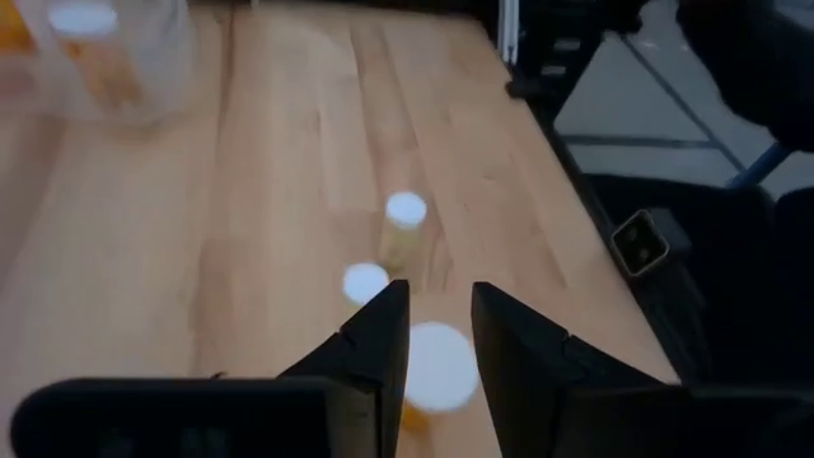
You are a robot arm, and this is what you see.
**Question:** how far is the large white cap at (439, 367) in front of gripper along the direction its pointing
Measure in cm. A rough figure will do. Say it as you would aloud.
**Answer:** Eight centimetres

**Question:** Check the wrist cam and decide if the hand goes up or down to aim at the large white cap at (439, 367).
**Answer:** Down

